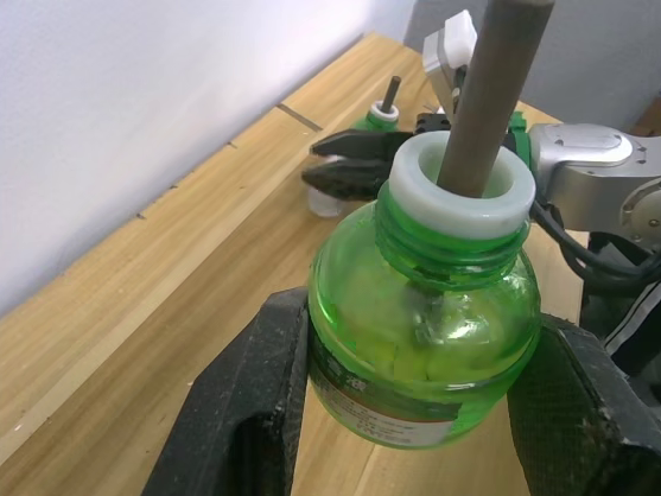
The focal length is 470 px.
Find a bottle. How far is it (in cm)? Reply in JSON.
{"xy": [424, 293], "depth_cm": 7.3}
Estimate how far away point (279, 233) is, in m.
0.332
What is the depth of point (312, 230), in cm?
33.9
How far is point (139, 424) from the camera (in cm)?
23.3
